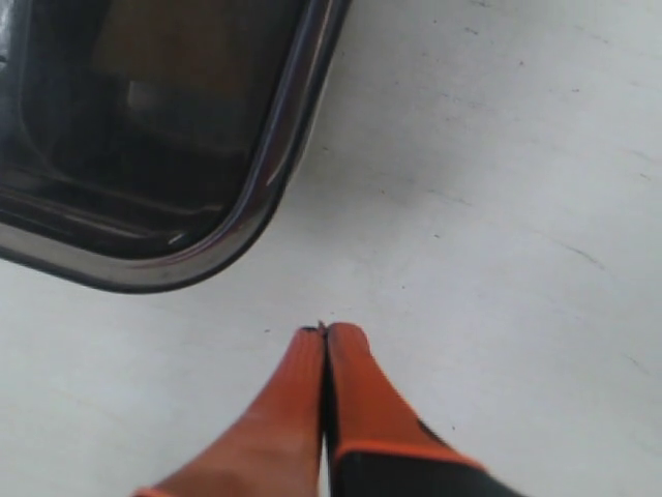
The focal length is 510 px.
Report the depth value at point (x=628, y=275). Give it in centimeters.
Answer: Close to 20.0 centimeters.
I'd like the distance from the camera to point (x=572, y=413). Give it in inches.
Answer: Roughly 8.7 inches.
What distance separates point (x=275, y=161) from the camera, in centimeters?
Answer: Looks like 13.0 centimeters.
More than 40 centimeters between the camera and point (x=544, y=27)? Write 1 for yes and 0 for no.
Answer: 0
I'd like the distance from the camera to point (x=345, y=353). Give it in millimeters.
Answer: The camera is 99 millimeters from point (x=345, y=353).
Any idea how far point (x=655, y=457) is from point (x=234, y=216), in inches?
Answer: It comes to 8.4 inches.
